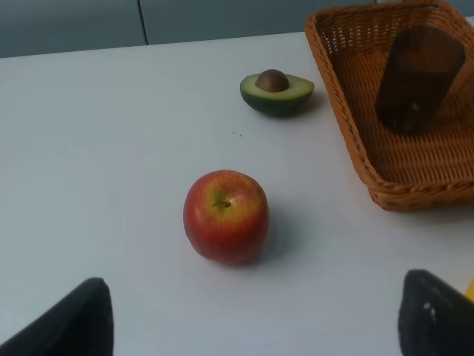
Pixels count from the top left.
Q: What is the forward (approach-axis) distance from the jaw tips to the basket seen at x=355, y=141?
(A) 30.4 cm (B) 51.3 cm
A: A
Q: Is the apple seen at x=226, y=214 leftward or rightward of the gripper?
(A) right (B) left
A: B
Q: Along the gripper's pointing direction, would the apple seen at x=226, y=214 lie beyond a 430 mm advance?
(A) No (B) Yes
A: A
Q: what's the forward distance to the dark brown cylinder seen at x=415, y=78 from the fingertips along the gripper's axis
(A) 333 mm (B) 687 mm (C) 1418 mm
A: A
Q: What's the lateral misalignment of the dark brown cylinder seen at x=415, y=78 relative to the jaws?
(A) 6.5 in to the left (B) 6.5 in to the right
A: B
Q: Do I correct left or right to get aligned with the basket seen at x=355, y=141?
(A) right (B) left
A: A
